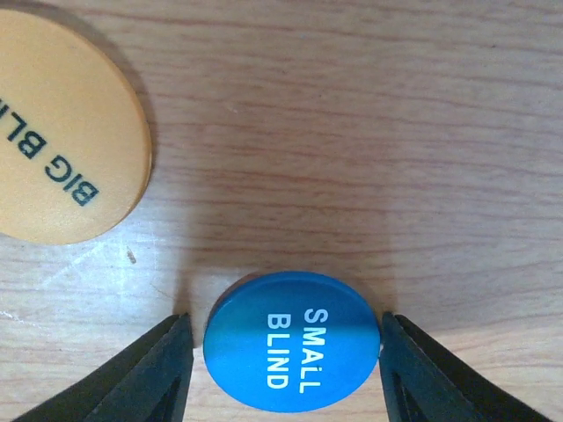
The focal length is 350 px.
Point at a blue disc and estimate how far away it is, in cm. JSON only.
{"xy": [292, 340], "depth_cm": 9.2}
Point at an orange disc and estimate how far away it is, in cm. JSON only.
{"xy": [75, 138], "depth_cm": 7.2}
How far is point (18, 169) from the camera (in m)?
0.074
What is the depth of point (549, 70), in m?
0.072
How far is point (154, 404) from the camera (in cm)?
7.1
